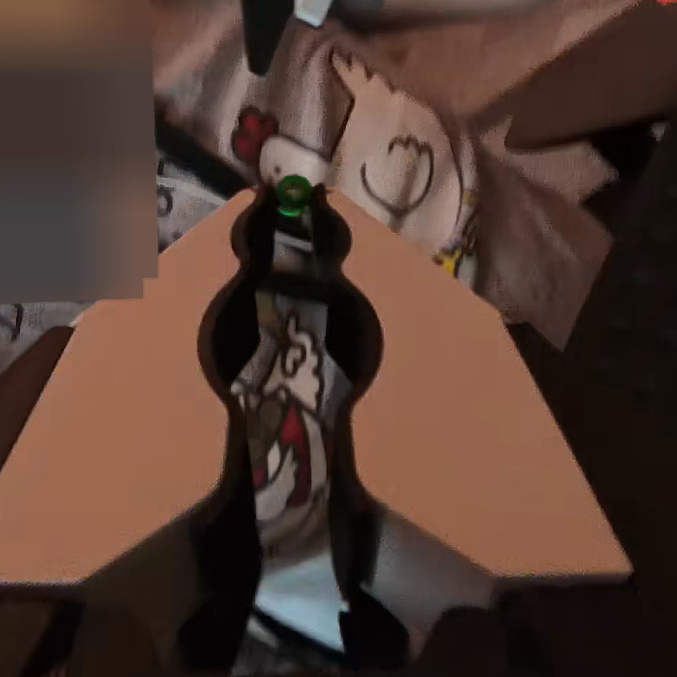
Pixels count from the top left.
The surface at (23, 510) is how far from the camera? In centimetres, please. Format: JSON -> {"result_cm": 7.2}
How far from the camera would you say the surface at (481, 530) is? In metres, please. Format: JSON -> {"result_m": 0.072}
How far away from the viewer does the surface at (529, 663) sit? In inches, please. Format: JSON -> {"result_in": 2.6}
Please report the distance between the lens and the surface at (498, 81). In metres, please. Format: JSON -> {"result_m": 1.815}
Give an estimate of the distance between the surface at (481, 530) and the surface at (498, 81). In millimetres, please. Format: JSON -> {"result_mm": 1931}
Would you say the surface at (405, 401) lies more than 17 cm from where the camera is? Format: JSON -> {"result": false}
